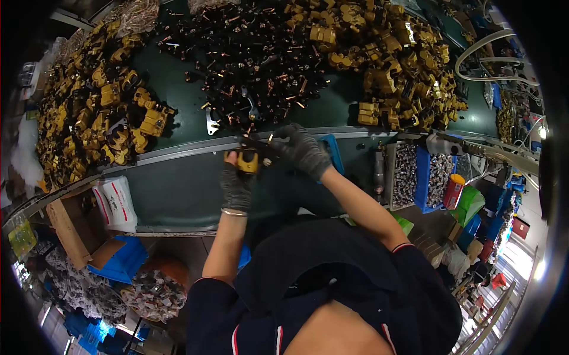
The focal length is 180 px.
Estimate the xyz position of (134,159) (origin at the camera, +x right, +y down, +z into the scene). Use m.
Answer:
(-0.481, -0.071, 0.474)

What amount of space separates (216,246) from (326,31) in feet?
1.98

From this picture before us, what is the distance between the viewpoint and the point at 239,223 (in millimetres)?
370

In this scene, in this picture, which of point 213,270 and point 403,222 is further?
point 403,222

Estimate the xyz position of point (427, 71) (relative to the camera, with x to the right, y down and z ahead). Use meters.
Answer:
(0.472, -0.341, 0.341)

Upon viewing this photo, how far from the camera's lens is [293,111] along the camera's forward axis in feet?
1.64

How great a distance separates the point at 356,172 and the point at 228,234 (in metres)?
0.44

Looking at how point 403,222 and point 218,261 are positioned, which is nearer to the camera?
point 218,261

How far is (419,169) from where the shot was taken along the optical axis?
0.47 m

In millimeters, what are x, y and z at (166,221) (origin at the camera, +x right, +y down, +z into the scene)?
(-401, 150, 563)

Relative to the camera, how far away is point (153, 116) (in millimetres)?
412

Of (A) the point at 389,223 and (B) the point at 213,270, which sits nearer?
(A) the point at 389,223

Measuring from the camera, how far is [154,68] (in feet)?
1.33

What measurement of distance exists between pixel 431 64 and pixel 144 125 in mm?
869

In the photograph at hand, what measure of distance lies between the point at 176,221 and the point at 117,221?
301 mm

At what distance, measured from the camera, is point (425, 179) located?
444mm

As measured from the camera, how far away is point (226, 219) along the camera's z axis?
36.5 cm

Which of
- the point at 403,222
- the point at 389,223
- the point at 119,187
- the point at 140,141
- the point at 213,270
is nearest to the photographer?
the point at 389,223

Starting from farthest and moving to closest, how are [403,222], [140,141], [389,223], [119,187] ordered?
1. [403,222]
2. [119,187]
3. [140,141]
4. [389,223]

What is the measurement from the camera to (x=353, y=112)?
526 millimetres

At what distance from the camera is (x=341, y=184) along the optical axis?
1.177ft

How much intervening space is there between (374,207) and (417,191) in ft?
1.18

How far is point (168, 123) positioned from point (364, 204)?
0.58m
